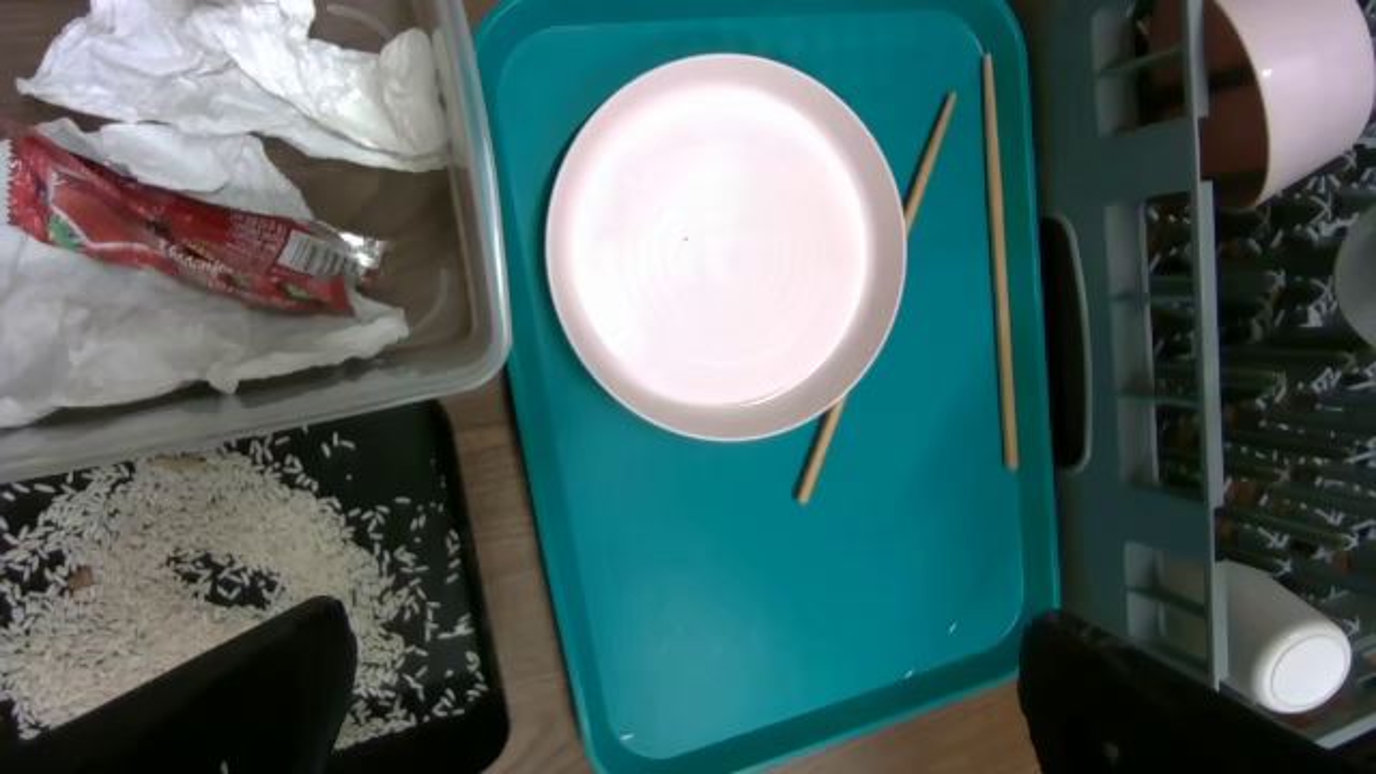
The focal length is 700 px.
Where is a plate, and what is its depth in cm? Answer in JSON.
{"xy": [727, 237], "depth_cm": 35.7}
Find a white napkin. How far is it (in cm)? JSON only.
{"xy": [211, 67], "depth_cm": 27.7}
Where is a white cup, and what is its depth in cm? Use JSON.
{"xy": [1286, 46], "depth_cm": 29.2}
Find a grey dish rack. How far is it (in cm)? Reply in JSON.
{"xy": [1254, 437], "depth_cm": 39.8}
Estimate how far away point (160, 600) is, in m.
0.307
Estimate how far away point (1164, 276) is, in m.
0.353
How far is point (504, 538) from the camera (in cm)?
34.6
